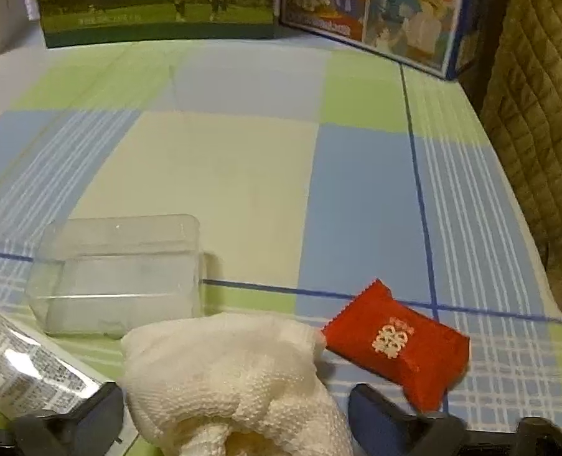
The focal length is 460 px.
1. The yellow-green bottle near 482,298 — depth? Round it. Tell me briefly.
I can't see the yellow-green bottle here.
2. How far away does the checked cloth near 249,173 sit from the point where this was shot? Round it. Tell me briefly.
31 centimetres, roughly.
